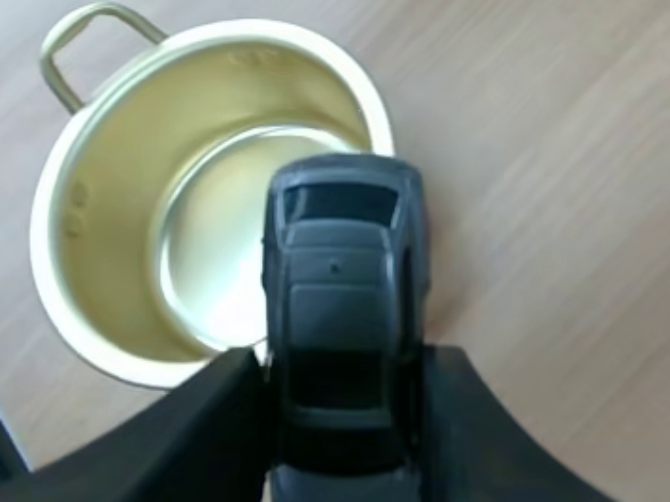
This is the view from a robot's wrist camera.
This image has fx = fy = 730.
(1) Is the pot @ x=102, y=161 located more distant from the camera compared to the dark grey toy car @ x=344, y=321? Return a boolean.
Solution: true
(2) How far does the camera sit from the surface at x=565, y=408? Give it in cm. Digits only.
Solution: 31
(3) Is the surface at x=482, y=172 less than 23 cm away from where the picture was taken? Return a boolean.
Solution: false
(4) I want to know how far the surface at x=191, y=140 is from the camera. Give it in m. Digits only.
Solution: 0.40
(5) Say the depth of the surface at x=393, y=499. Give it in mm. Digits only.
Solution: 115
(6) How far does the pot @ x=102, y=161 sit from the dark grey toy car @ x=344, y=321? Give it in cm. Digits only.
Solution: 29
